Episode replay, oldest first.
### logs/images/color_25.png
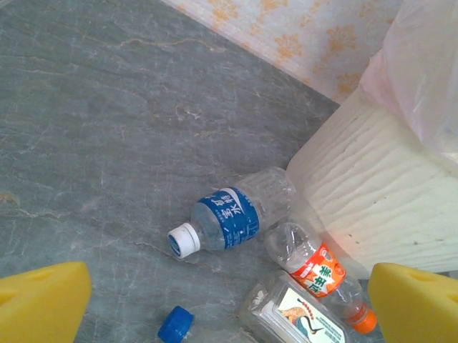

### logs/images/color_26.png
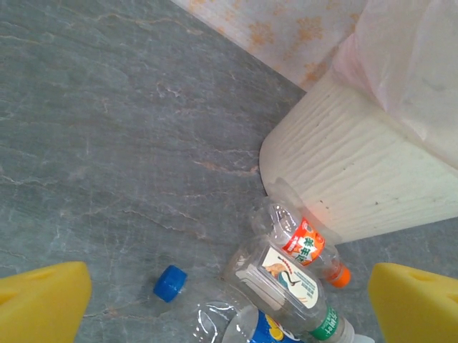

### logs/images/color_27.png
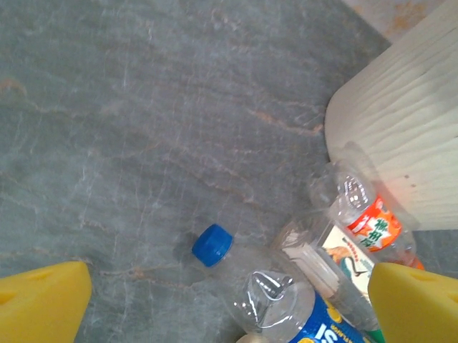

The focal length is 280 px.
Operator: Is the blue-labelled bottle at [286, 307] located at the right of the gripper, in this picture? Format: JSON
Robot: {"answer": true}
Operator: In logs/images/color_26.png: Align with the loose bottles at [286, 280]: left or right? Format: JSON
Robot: {"answer": "right"}
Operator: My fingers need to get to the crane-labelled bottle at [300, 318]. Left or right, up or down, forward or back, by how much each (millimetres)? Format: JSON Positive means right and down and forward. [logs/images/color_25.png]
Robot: {"right_mm": 69, "down_mm": 169, "forward_mm": 110}
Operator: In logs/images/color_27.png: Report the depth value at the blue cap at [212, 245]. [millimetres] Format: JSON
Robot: {"answer_mm": 206}
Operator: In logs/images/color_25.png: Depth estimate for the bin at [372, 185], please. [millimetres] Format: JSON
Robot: {"answer_mm": 259}
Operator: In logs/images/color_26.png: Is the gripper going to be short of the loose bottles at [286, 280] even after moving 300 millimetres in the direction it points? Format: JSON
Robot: {"answer": false}
